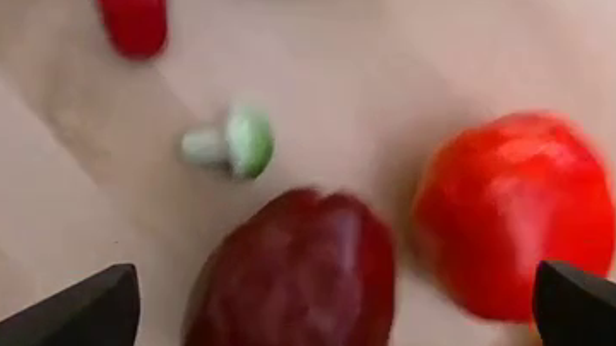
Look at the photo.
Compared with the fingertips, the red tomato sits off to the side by 71 mm right.
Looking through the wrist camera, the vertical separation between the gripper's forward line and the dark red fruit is 39 mm down.
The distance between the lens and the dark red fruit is 176 mm.
